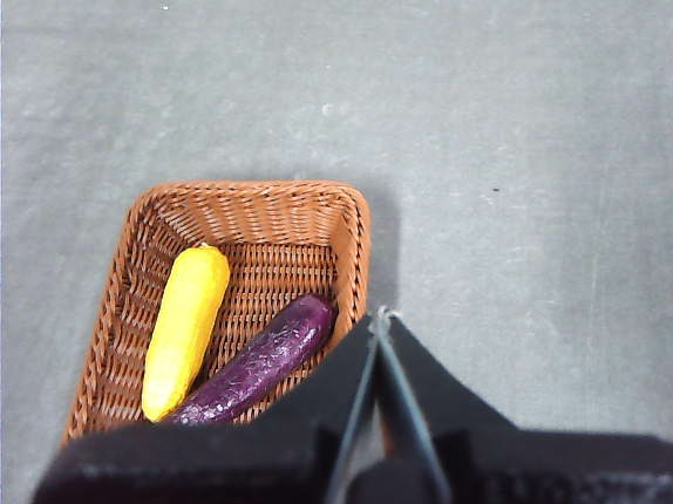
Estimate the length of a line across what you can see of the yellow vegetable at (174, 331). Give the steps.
Actual size: about 3.8 cm
Edge pixels: (155, 325), (207, 341)
Size in the image = sqrt((207 - 155)^2 + (341 - 325)^2) = 54 px
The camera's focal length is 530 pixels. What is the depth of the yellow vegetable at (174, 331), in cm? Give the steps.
Depth = focal length * actual size / size in the image = 530 * 3.8 / 54 = 37.3 cm
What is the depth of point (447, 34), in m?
0.570
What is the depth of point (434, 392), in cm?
8.9
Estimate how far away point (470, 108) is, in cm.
52.7
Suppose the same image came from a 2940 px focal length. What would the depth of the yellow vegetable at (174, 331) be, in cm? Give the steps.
Depth = focal length * actual size / size in the image = 2940 * 3.8 / 54 = 206.9 cm
